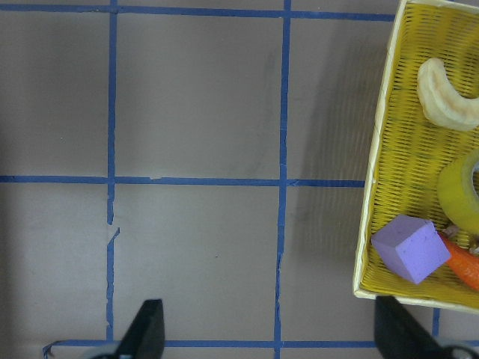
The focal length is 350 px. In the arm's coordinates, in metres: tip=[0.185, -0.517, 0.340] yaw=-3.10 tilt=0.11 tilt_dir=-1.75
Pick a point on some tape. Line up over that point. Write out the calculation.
Tape: at (458, 196)
Spot straight below the gripper: (245, 222)
Gap right in the image ≈ 0.272 m
Gap up in the image ≈ 0.036 m
Image right, in the arm's axes = (cos(yaw), sin(yaw)) = (cos(-3.10), sin(-3.10)) = (-0.999, -0.042)
Image up, in the arm's axes = (-sin(yaw), cos(yaw)) = (0.042, -0.999)
Move = gap right × image right + gap up × image up = 0.272 × (-0.999, -0.042) + 0.036 × (0.042, -0.999) = (-0.270, -0.047) m
Target = tip + move = (0.185, -0.517) + (-0.270, -0.047) = (-0.085, -0.564) m
Distance to move = √((-0.270)² + (-0.047)²) = 0.274 m
Lined up already (within 0.02 m)? 0.274 ≥ 0.02, so no
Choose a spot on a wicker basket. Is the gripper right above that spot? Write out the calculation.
Wicker basket: at (412, 149)
Spot straight below the gripper: (245, 222)
Gap right in the image ≈ 0.242 m
Gap up in the image ≈ 0.102 m
Image right, in the arm's axes = (cos(yaw), sin(yaw)) = (cos(-3.10), sin(-3.10)) = (-0.999, -0.042)
Image up, in the arm's axes = (-sin(yaw), cos(yaw)) = (0.042, -0.999)
Move = gap right × image right + gap up × image up = 0.242 × (-0.999, -0.042) + 0.102 × (0.042, -0.999) = (-0.237, -0.112) m
Target = tip + move = (0.185, -0.517) + (-0.237, -0.112) = (-0.052, -0.629) m
Distance to move = √((-0.237)² + (-0.112)²) = 0.262 m
Lined up (within 0.02 m)? 0.262 ≥ 0.02, so no
